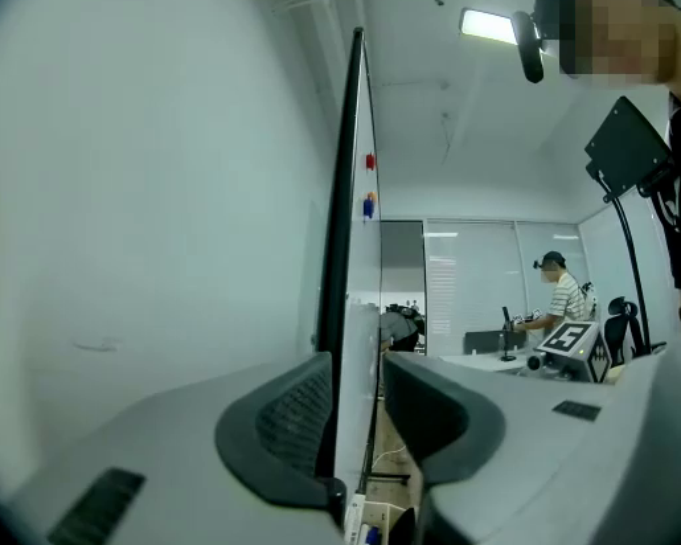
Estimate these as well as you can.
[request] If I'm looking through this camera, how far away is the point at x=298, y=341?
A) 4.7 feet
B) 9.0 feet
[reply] A
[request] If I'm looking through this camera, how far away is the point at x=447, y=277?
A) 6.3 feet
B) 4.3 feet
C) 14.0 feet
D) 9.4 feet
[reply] A
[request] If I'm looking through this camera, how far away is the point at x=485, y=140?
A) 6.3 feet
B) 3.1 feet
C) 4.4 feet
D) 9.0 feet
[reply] A
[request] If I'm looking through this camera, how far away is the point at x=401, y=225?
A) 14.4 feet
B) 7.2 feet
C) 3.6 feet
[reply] B
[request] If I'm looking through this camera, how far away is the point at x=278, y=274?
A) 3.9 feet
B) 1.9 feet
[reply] A
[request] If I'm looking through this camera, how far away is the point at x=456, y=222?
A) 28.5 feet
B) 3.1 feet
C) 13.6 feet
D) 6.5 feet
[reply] D
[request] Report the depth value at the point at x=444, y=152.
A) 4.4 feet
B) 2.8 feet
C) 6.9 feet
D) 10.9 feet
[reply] C
